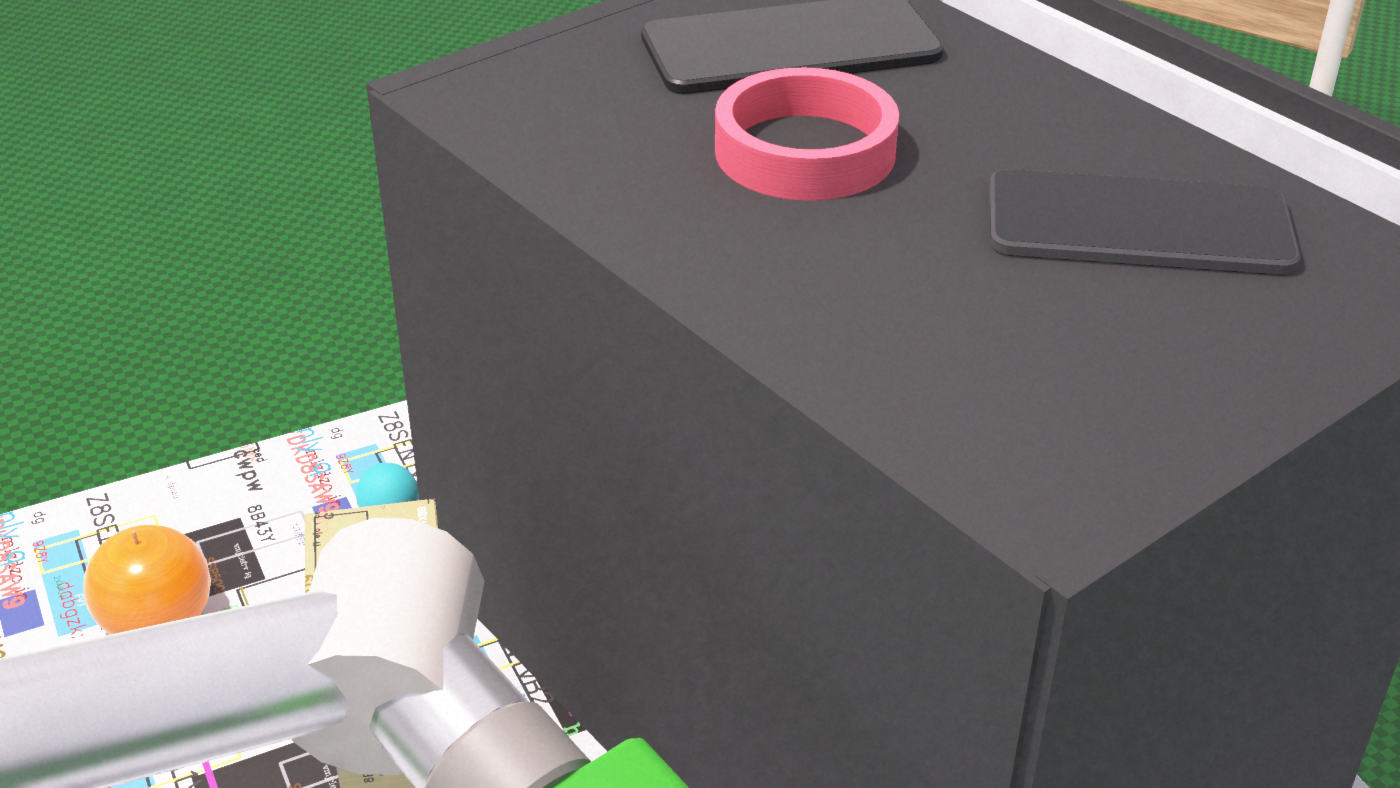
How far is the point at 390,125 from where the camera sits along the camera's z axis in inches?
37.21

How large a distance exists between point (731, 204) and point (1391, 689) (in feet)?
4.78

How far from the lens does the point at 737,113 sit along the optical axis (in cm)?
90.5

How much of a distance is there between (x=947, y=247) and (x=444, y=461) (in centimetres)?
38.3

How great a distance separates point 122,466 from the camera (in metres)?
2.31

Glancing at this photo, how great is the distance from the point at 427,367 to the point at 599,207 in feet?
0.73

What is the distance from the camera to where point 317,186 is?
2861 millimetres

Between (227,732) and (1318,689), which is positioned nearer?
(227,732)

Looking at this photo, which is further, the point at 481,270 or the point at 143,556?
the point at 143,556

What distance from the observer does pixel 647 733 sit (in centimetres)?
99.4

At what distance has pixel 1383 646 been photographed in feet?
3.05

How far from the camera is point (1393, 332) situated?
30.77 inches

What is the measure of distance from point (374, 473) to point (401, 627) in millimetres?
447

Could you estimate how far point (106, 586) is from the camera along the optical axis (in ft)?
3.53

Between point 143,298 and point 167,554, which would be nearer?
point 167,554

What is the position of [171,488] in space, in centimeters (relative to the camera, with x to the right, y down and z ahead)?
(-37.4, 6.7, 123.7)

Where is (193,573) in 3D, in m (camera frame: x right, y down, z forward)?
(-0.317, 0.112, 1.096)

